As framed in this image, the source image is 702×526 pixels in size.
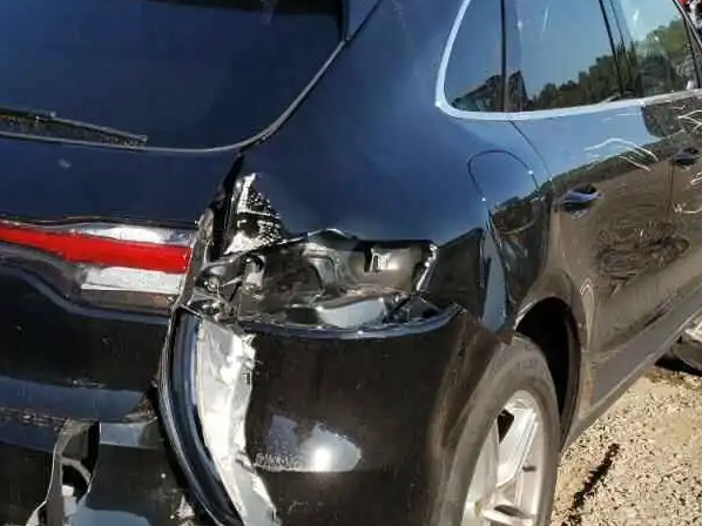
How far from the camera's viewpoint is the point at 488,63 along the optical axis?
9.27 ft

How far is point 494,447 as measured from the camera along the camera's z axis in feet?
9.01

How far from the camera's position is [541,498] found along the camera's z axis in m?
3.02

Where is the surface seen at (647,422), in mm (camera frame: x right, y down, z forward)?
(1132, 616, 4584)

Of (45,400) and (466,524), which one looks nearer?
(45,400)

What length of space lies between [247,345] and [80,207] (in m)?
0.41

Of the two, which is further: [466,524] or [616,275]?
[616,275]

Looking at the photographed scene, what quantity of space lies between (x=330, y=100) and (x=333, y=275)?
0.38m

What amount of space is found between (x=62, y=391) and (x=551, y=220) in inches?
49.8

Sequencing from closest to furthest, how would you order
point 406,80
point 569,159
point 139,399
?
point 139,399
point 406,80
point 569,159

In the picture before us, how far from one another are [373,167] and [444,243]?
0.68ft

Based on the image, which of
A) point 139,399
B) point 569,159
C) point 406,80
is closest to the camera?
point 139,399

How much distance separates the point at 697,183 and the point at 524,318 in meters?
1.40

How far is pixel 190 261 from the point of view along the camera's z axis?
208 cm

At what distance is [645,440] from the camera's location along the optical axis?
440cm

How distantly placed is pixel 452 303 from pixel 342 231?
31 centimetres

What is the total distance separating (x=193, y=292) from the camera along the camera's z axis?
6.83ft

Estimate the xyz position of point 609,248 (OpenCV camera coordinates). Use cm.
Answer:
(69, -4, 324)

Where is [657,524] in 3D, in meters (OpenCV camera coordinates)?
(0.97, 0.83, 3.77)

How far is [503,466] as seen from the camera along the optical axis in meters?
2.83

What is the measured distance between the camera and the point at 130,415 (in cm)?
210

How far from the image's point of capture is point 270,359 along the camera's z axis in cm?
211
